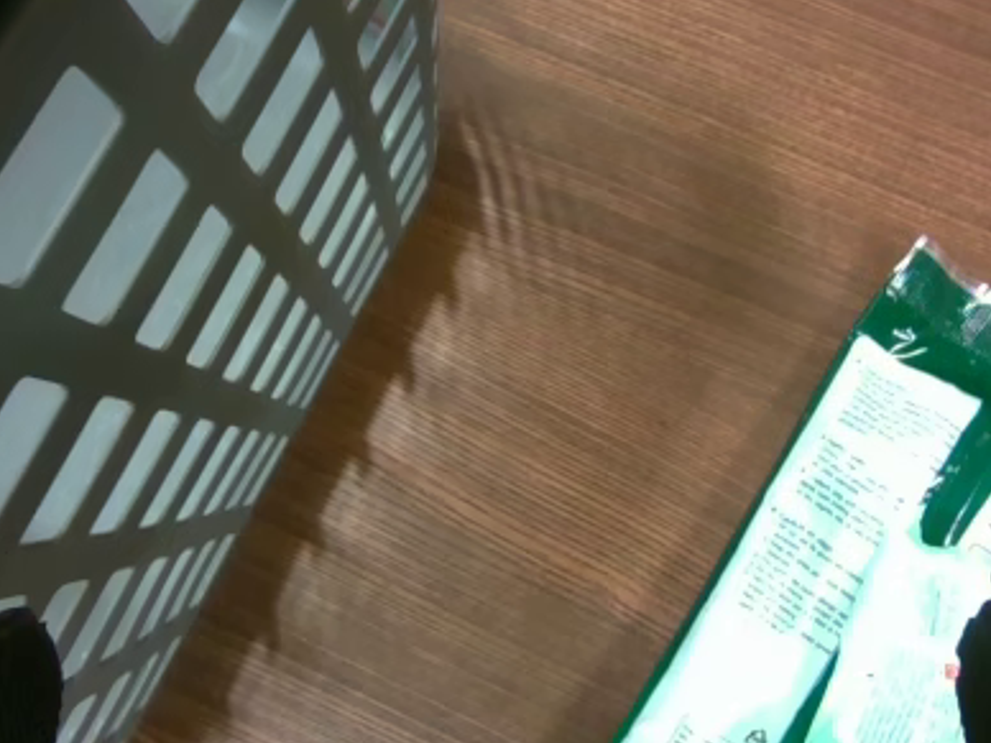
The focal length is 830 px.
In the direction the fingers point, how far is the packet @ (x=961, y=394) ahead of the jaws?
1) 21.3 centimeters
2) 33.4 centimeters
1) 21.3 centimeters
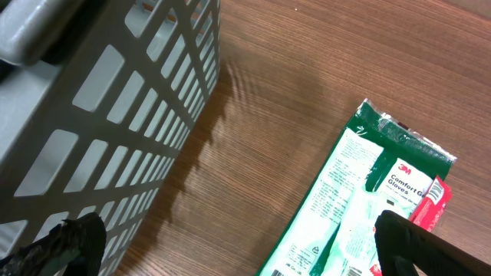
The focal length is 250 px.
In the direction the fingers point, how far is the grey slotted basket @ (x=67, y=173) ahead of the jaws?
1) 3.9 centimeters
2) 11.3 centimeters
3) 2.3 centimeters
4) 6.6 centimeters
3) 2.3 centimeters
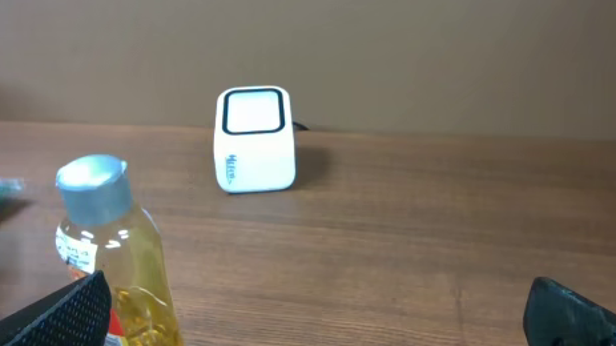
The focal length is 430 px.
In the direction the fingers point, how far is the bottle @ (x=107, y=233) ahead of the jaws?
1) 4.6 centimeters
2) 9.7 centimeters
2) 9.7 centimeters
